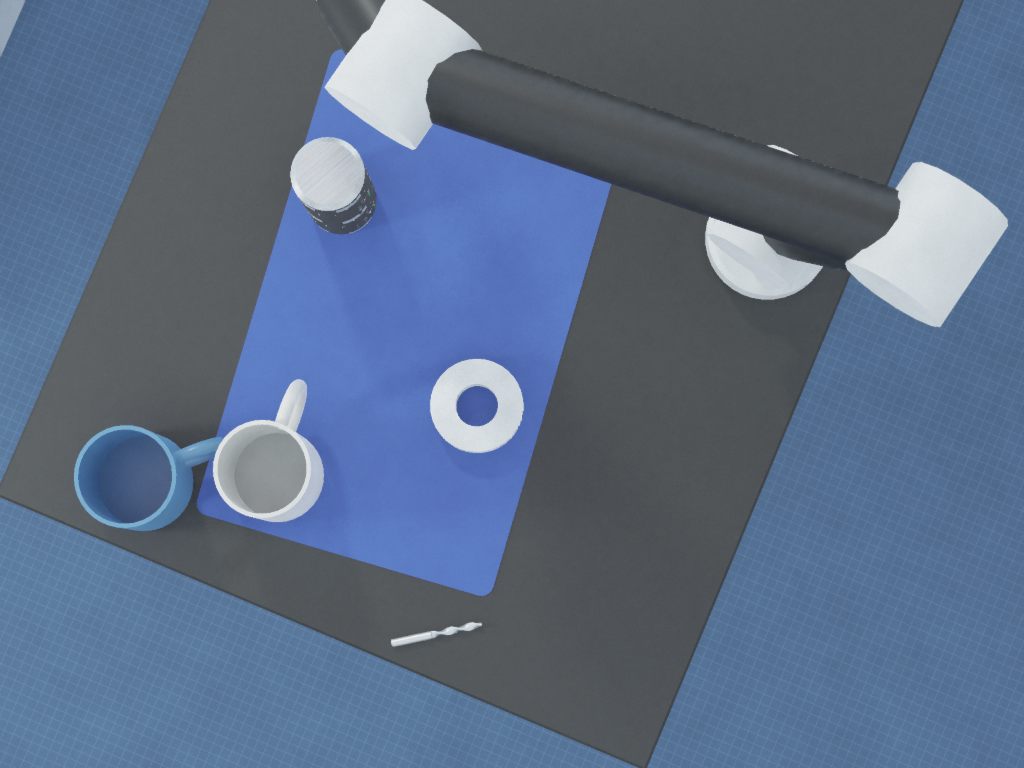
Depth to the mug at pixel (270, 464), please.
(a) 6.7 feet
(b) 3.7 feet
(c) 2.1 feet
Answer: (a)
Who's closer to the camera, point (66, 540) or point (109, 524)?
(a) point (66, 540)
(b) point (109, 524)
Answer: (b)
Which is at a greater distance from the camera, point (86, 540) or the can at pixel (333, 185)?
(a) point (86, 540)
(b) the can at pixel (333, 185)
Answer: (a)
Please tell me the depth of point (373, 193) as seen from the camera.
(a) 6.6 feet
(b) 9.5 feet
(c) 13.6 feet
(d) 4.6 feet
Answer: (a)
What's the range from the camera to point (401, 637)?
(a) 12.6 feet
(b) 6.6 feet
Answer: (b)
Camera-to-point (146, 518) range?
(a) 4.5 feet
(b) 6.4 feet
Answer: (b)
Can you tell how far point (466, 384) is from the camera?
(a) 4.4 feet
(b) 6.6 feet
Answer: (b)
